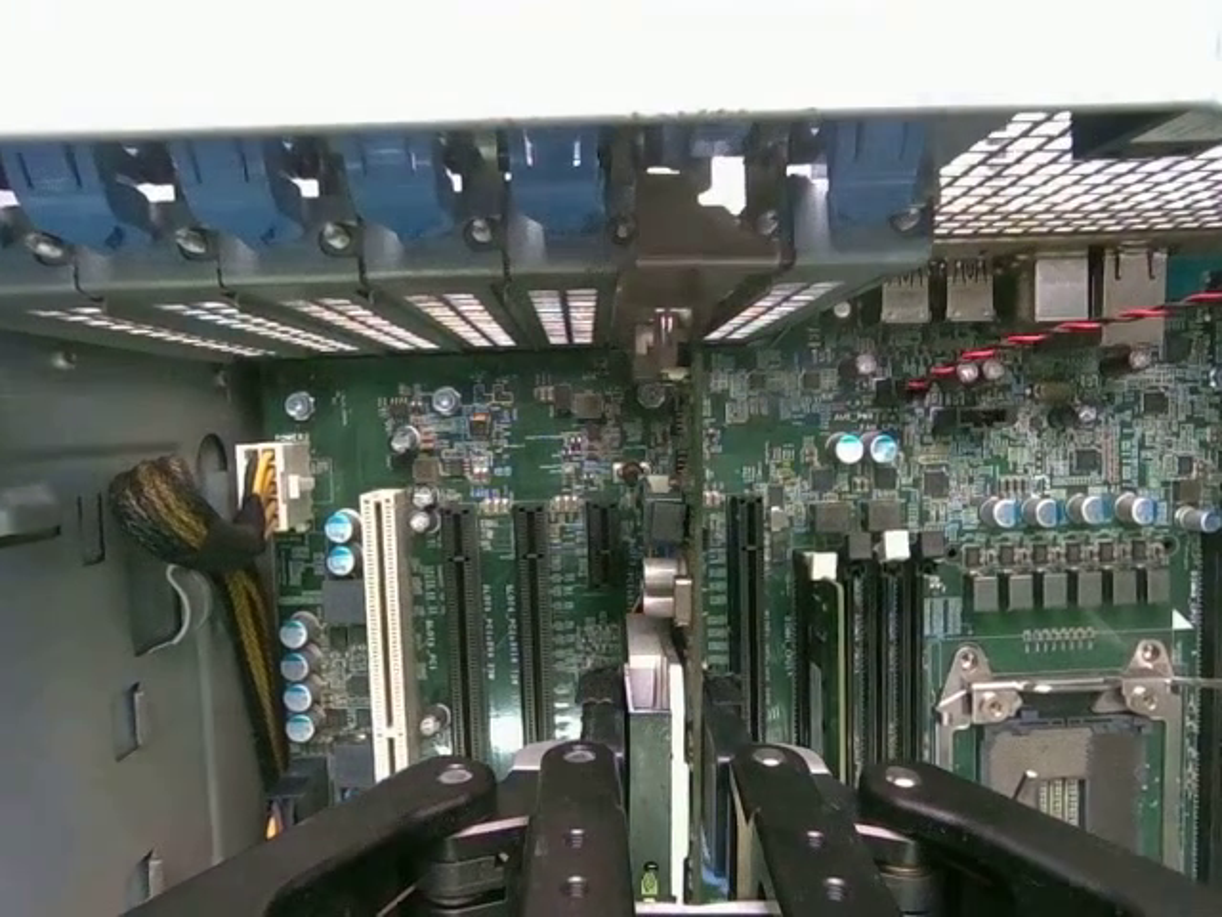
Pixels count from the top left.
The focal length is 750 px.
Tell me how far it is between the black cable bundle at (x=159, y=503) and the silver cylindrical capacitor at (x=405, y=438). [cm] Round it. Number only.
7

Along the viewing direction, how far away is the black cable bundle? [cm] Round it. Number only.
15

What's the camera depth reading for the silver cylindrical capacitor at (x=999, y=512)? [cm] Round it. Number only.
21

